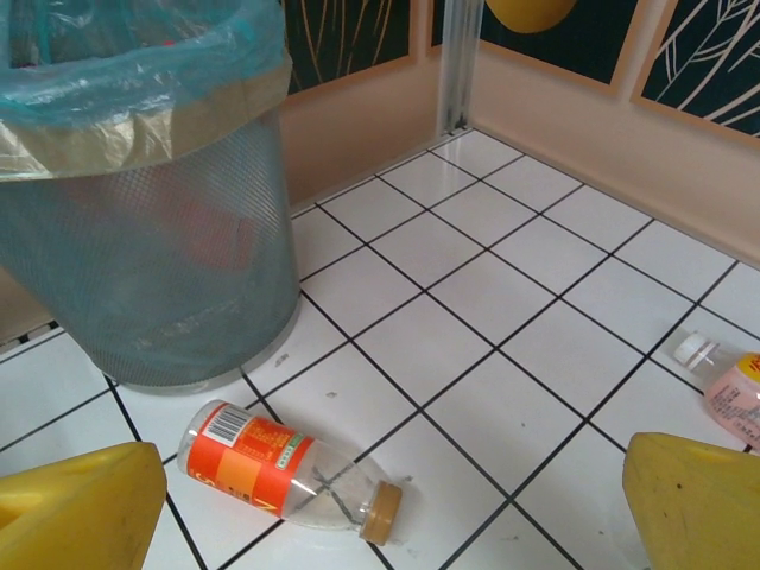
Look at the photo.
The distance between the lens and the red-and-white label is 32.0 cm.
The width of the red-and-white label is 7.4 cm.
